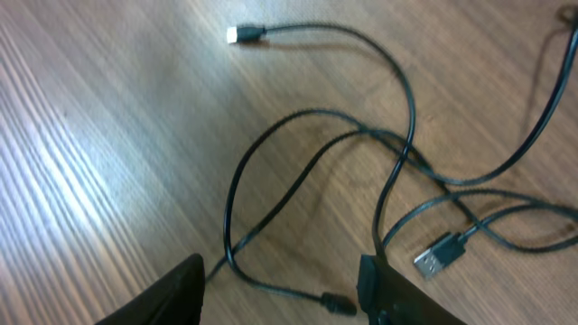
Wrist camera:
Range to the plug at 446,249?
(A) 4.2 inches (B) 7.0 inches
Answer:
(B)
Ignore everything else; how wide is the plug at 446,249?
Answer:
0.6 inches.
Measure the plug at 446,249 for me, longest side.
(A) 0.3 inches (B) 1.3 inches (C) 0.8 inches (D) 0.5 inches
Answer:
(B)
